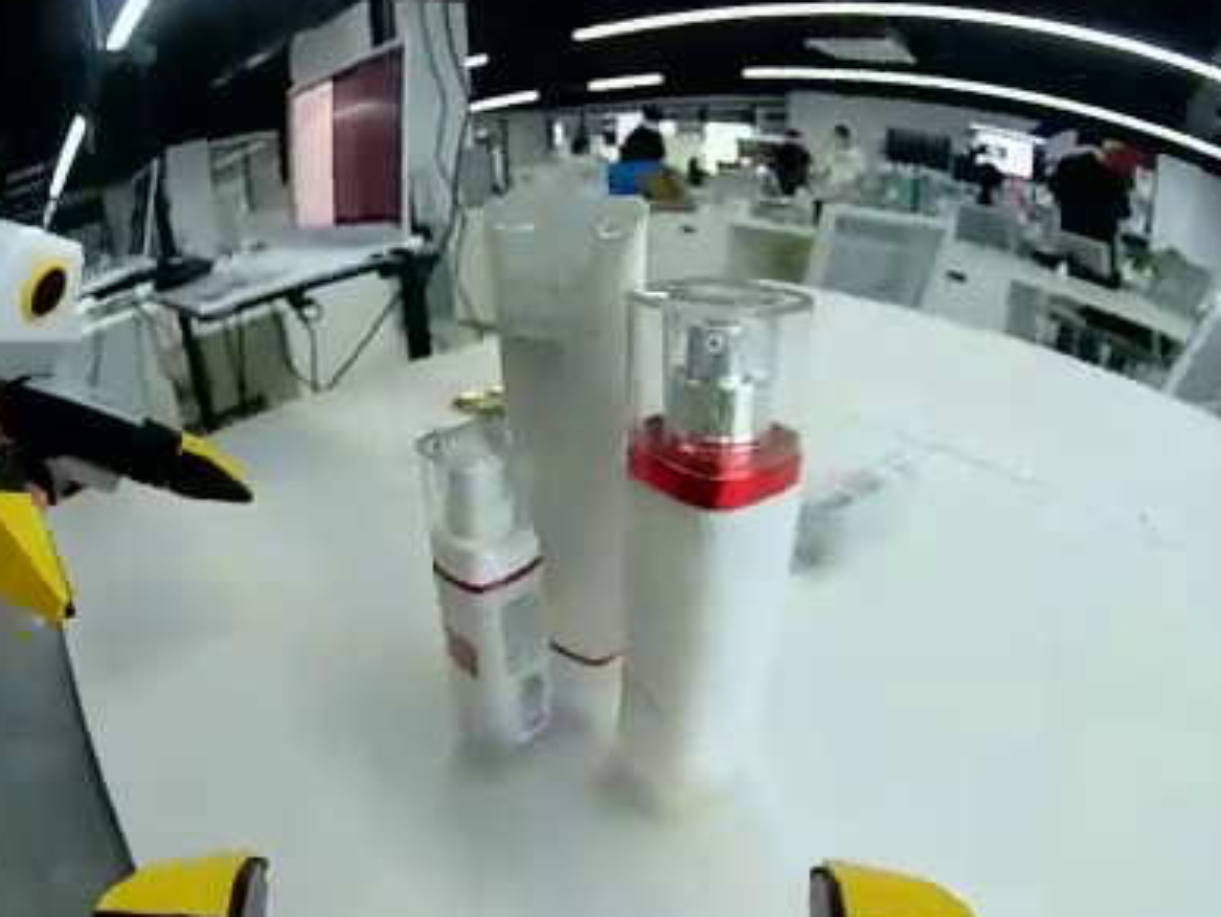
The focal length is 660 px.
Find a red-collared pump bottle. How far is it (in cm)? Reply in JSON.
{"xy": [717, 343], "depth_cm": 14.0}
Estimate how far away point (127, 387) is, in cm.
151.9
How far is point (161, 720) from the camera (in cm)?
26.8
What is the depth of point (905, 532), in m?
0.357
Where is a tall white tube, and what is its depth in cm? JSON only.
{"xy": [563, 246], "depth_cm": 17.2}
